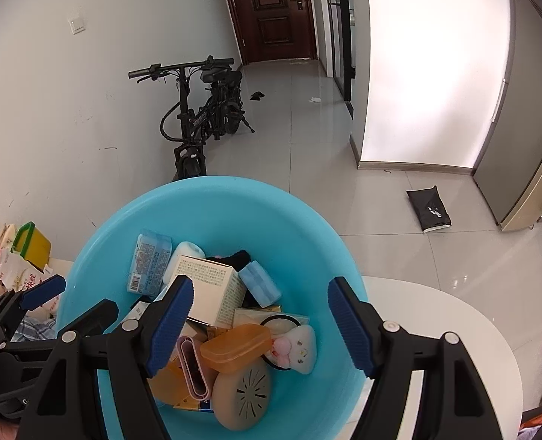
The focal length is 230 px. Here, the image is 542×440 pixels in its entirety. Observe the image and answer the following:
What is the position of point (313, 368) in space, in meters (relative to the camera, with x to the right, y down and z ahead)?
(0.038, 0.129, 0.168)

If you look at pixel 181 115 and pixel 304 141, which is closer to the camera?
pixel 181 115

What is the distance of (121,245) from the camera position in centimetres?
23.2

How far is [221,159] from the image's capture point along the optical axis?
1.632 meters

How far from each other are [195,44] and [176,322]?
7.651 ft

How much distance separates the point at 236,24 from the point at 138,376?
3.924m

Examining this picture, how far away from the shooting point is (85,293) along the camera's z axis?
0.621ft

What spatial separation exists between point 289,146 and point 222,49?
1.857 meters

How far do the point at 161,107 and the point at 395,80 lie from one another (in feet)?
4.622

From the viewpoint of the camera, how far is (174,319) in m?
0.086

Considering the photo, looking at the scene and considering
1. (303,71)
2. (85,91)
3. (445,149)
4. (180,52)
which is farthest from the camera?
(303,71)

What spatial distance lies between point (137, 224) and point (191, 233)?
6.7cm

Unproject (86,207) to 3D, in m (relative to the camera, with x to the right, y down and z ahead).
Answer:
(-0.791, -0.055, 0.758)

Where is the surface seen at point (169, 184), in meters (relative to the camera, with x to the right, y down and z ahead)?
(-0.115, -0.040, 0.242)

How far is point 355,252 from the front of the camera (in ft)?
3.480

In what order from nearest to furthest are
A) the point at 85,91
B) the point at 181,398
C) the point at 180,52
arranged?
the point at 181,398, the point at 85,91, the point at 180,52

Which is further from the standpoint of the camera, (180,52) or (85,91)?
(180,52)

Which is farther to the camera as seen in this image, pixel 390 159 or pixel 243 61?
pixel 243 61

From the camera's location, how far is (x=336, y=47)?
1975 millimetres

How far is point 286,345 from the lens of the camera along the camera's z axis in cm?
17.5

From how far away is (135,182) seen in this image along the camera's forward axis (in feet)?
3.590

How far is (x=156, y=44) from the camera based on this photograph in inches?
42.03

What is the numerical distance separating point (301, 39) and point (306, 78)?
1.015 meters
